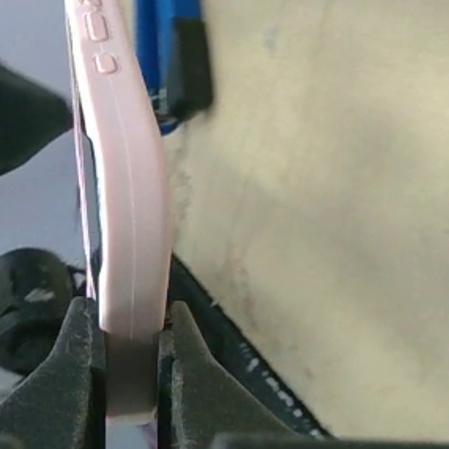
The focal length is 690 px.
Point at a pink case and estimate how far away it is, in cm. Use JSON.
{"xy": [112, 103], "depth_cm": 11.2}
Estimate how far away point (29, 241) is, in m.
0.816
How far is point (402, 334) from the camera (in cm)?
29.2
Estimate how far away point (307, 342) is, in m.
0.364
